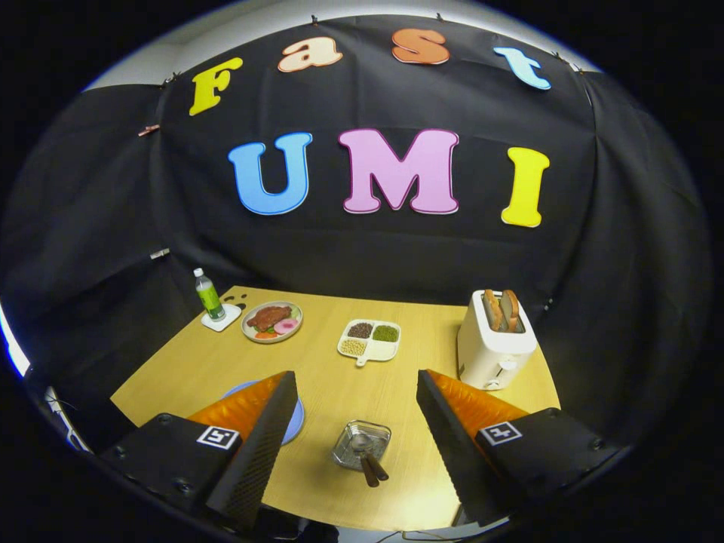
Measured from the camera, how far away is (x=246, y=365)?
56.5 centimetres

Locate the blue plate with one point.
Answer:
(293, 422)

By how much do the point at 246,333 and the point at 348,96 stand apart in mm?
898

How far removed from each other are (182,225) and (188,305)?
0.488 meters

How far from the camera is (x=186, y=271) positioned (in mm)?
1011

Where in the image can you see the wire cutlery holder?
[361, 443]

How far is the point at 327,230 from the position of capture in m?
0.820

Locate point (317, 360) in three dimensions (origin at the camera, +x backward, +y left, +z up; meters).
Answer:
(-0.589, 0.113, -0.262)

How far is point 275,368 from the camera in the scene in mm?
560

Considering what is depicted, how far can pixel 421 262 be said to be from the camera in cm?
80.7

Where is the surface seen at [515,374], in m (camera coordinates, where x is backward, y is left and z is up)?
(-0.387, -0.312, -0.233)

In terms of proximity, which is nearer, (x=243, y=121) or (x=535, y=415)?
(x=535, y=415)

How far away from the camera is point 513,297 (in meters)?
0.438

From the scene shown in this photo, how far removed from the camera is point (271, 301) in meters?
0.903

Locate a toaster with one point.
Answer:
[495, 343]

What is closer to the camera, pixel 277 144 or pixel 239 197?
pixel 277 144

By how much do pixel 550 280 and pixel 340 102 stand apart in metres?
0.998

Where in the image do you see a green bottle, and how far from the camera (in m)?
[209, 296], 0.721 m

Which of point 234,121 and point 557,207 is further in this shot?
point 234,121

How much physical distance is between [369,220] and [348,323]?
14.80 inches

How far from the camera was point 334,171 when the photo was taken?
2.351 ft
